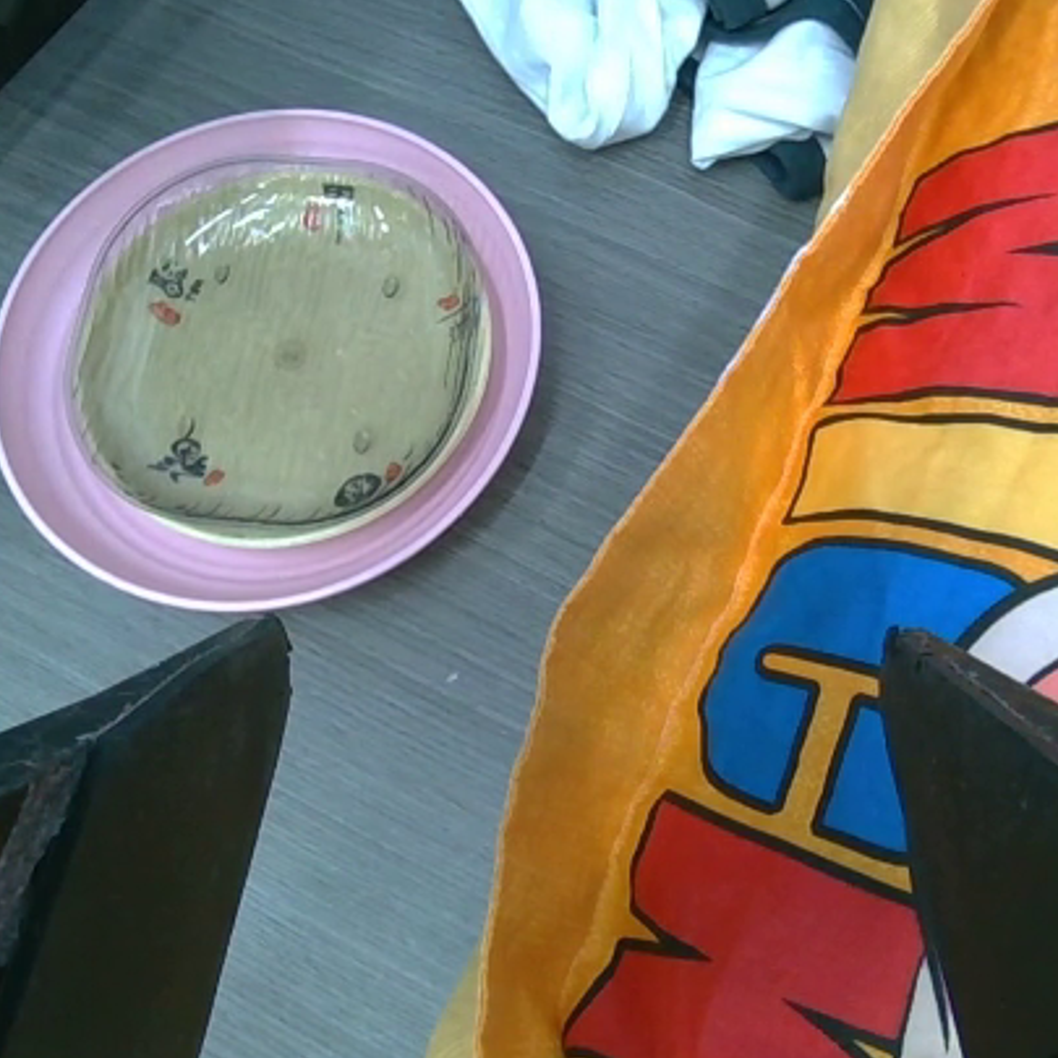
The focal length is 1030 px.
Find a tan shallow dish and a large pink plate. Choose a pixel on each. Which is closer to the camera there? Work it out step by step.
Tan shallow dish: at (283, 346), depth ≈ 38.1 cm
Large pink plate: at (160, 565), depth ≈ 34.4 cm
Depths: 34.4 < 38.1
Closer to the camera: large pink plate
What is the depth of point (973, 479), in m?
0.204
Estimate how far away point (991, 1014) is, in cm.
10.6
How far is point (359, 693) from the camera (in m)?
0.351
